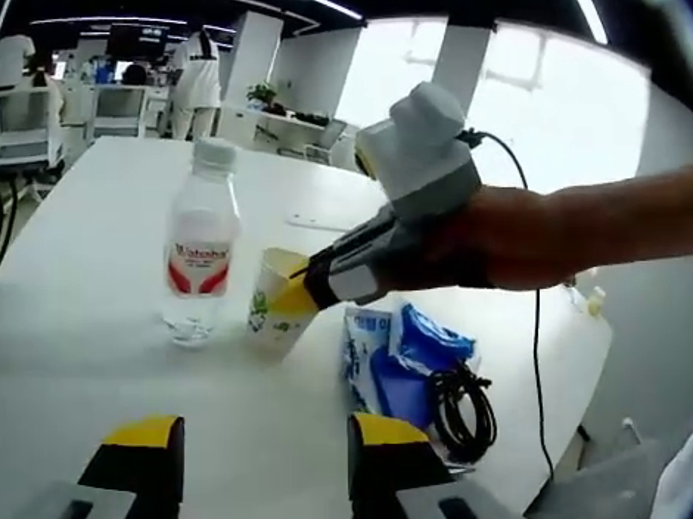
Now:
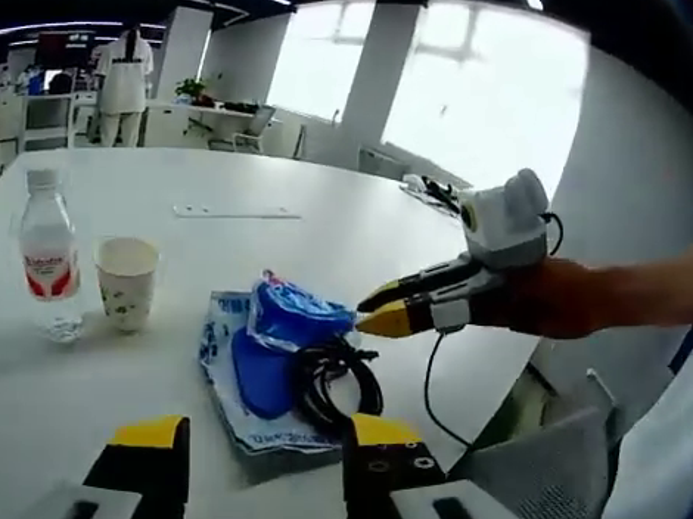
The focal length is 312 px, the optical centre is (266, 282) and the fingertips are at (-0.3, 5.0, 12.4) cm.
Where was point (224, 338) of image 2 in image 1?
[364, 356]
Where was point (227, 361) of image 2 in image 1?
[369, 380]
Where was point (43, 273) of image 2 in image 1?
[198, 266]
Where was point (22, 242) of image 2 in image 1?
[174, 227]
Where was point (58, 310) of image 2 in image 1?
[196, 309]
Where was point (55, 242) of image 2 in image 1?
[217, 233]
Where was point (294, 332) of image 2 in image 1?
[427, 356]
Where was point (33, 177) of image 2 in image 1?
[204, 151]
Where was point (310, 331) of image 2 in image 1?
[440, 355]
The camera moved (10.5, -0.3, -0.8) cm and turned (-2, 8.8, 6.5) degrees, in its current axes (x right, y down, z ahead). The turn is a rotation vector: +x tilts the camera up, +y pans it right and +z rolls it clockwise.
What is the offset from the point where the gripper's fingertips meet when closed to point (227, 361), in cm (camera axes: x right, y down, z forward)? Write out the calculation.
In image 1: (369, 380)
Lens distortion: too large to triangulate
Depth by eye ≈ 30.5 cm
Right of the camera ≈ -3.9 cm
Down from the camera ≈ 8.0 cm
From the fingertips = (right, down, depth) − fingertips = (-3.9, 8.0, 30.5) − (-0.3, 5.0, 12.4) = (-3.6, 3.0, 18.1) cm
Would the fingertips close on that exact spot? no
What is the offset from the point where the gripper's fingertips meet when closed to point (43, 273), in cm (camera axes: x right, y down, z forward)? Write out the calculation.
In image 1: (198, 266)
Lens distortion: too large to triangulate
Depth by eye ≈ 21.5 cm
Right of the camera ≈ -18.9 cm
Down from the camera ≈ -0.8 cm
From the fingertips = (right, down, depth) − fingertips = (-18.9, -0.8, 21.5) − (-0.3, 5.0, 12.4) = (-18.6, -5.8, 9.1) cm
Would the fingertips close on that exact spot? no
